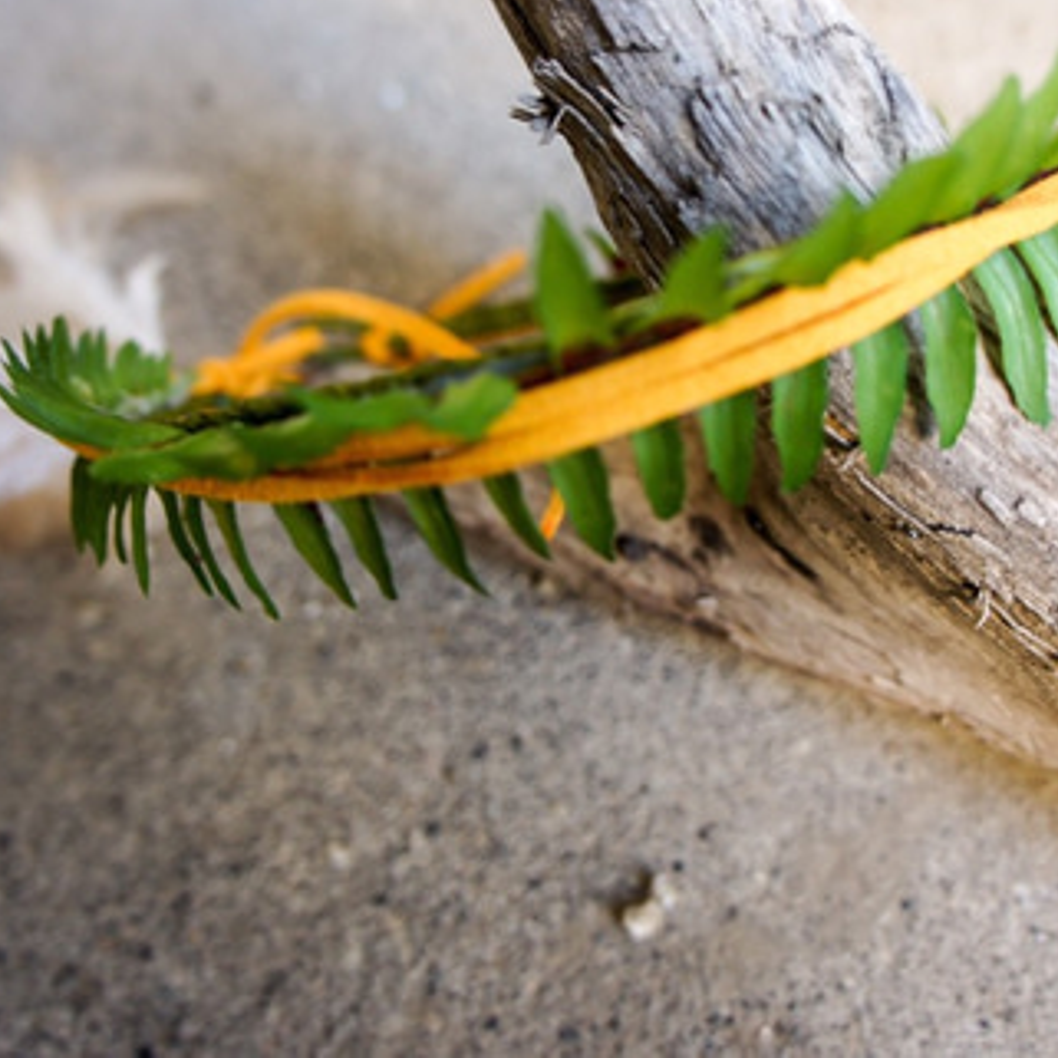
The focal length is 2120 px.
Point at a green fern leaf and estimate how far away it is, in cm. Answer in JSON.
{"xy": [1016, 334], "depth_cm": 34.1}
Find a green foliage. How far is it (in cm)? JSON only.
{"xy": [621, 324], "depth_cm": 31.7}
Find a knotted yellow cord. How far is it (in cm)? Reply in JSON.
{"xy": [657, 367], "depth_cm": 31.4}
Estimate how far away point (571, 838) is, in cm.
42.6
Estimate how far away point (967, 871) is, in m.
0.41
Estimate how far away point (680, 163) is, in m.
0.35
